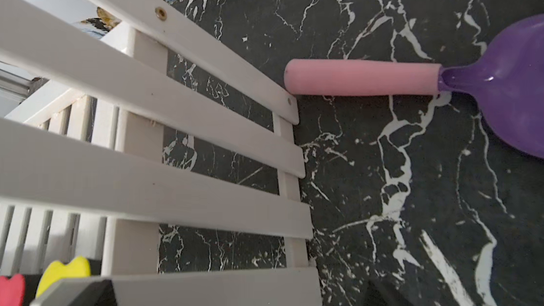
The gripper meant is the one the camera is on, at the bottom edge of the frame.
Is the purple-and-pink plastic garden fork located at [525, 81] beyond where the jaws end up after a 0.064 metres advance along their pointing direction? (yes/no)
Yes

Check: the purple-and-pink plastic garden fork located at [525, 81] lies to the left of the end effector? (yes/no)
No

